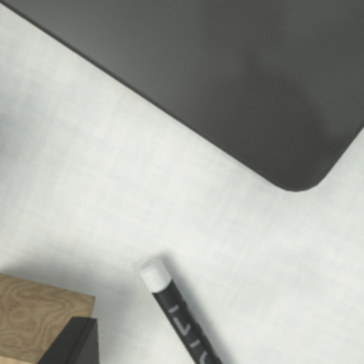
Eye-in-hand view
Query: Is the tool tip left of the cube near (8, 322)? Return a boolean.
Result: false
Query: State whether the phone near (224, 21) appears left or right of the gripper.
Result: left
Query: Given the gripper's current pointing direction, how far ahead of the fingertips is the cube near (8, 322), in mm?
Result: 31 millimeters
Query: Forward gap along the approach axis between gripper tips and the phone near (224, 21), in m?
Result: 0.044 meters
